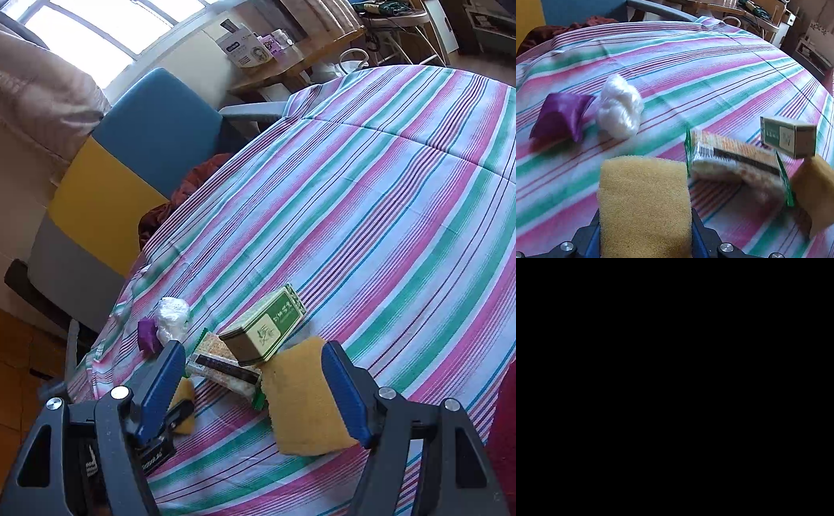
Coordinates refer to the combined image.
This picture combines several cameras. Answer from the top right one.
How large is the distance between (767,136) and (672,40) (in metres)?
0.26

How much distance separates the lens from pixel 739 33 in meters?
0.50

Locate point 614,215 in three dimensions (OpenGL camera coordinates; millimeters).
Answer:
(-34, -49, -90)

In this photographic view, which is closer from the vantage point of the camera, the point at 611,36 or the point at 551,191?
the point at 551,191

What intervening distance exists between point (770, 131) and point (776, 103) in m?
0.13

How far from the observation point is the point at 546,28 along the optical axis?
0.34 meters

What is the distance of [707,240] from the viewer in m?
0.08

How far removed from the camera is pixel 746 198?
0.14m

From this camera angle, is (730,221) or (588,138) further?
(588,138)

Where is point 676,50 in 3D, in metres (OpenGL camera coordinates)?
(0.008, 0.139, -0.298)

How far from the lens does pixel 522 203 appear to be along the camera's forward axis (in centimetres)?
9.8

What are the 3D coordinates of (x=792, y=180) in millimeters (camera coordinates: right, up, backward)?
(112, -40, -137)

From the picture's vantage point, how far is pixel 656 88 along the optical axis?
21.8cm

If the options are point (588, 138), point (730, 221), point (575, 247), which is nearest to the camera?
point (575, 247)

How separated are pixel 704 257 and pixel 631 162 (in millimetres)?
72

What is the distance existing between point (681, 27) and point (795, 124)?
37.5 centimetres

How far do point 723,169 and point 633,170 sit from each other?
70 millimetres

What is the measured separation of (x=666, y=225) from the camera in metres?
0.09

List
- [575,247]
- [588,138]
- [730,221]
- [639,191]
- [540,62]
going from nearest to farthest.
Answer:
[575,247] < [639,191] < [730,221] < [588,138] < [540,62]

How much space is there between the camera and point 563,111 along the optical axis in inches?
5.29

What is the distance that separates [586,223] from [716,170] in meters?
0.11

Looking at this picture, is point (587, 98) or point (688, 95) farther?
point (688, 95)

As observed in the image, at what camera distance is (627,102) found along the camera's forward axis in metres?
0.15
